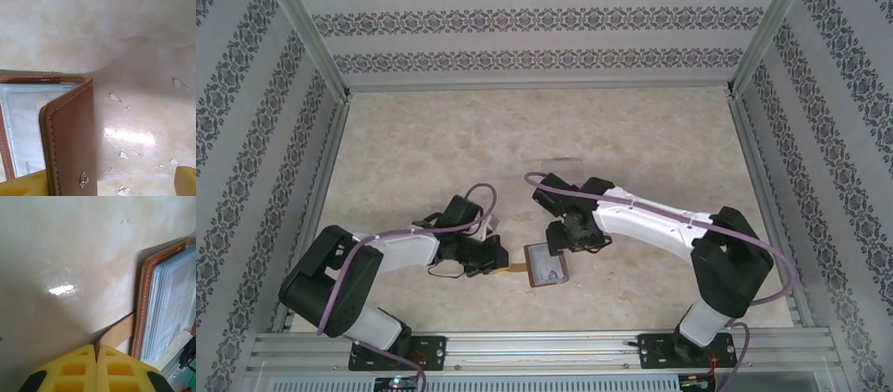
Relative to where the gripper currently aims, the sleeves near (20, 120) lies 7.8 cm left and 0.4 cm up.
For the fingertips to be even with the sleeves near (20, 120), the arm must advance 5.1 cm.
